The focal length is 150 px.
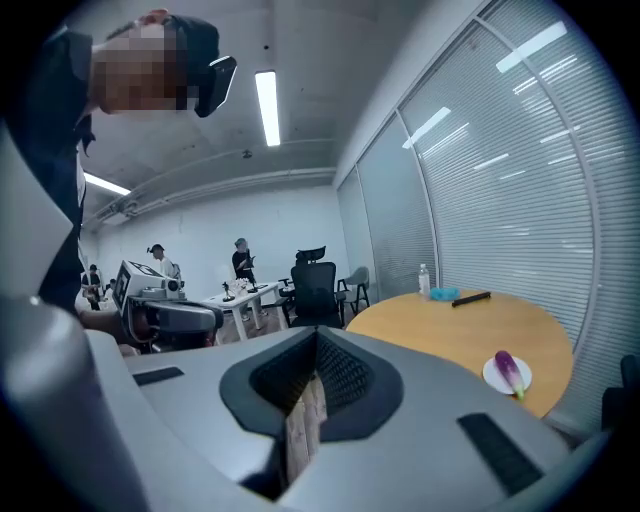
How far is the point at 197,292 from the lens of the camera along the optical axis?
9.375 ft

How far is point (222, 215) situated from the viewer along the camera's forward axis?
2.998 m

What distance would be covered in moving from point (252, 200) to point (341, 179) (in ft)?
6.458

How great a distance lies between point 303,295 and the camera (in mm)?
1671

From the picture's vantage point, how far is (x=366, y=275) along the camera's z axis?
6.773ft

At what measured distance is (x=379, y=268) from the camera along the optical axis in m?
2.076

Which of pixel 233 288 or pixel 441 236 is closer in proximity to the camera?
pixel 441 236

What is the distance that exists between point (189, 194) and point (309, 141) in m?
2.843

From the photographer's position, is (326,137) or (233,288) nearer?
(233,288)

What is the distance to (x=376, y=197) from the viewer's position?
182.0cm

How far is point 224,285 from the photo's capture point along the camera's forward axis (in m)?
1.422

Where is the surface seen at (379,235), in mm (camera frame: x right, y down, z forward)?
(791, -251, 1937)

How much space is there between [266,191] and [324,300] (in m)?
2.750

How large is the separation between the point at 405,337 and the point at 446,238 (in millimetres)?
891

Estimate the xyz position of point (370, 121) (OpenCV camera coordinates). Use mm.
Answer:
(609, -1613, 1435)

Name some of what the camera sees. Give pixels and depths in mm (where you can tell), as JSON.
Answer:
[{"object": "black bar", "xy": [472, 298]}, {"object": "bottle", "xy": [425, 282], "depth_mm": 806}, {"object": "round wooden table", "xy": [440, 330], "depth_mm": 504}, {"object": "small white plate", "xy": [493, 375]}]

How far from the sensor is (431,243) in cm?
112.2

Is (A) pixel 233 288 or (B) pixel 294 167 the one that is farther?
(B) pixel 294 167
